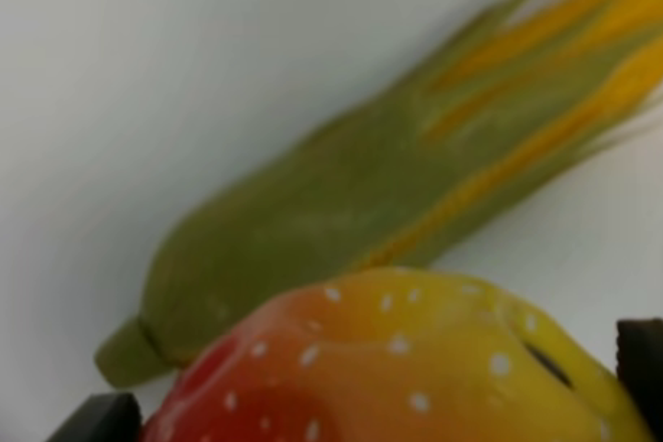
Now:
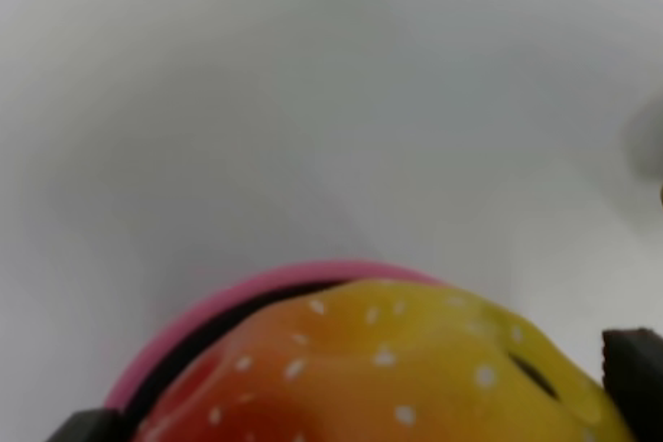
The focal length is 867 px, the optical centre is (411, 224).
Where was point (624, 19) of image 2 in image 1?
[58, 217]
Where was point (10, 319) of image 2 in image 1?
out of view
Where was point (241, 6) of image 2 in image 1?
out of view
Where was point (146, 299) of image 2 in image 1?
out of view
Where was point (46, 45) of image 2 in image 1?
out of view
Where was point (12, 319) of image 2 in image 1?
out of view
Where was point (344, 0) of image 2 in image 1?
out of view
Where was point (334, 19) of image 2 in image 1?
out of view
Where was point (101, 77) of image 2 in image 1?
out of view
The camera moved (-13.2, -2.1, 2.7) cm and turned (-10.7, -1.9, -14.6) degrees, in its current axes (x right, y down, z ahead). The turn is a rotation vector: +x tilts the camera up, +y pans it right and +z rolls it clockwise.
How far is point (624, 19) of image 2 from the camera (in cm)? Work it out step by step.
Match in image 1: (58, 217)
Lens distortion: small
With the camera's turn undone = (58, 217) rotated by (10.7, 1.9, 14.6) degrees = (115, -32)
Shift in x = 115 − 624 = -509 px
Pixels from centre = 115 − 411 = -296 px
Depth = (focal length × move right − pixels from centre × move ahead) / shift = (867 × (-13.2) − (-296) × 2.7) / (-509) = (-11444.4 − (-799.2)) / (-509) = -10645.2 / (-509) = 20.9 cm
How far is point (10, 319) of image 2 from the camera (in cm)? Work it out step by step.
Match in image 1: out of view, so can't triangulate
Depth ≈ 19.1 cm
